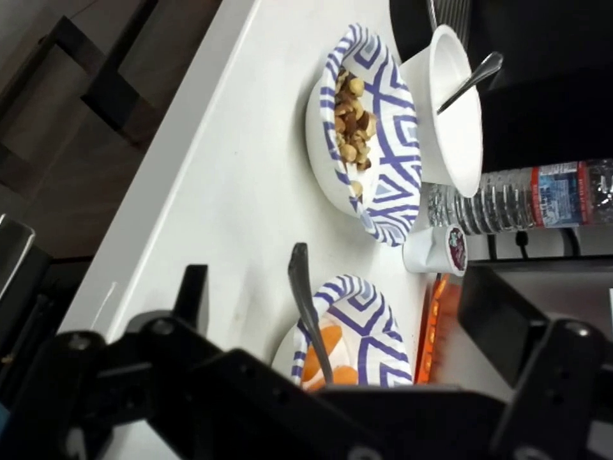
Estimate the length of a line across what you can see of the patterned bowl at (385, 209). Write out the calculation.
Physical span ~ 13.7 cm
Edge pixels: (352, 25), (370, 234)
Span in the image = sqrt((370 - 352)**2 + (234 - 25)**2) = 210 px
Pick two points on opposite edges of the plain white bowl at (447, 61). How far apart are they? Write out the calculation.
Physical span ~ 13.1 cm
Edge pixels: (431, 41), (462, 195)
Span in the image = sqrt((462 - 431)**2 + (195 - 41)**2) = 157 px
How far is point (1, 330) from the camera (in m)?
0.213
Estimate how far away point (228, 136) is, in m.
0.256
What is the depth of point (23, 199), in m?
0.381
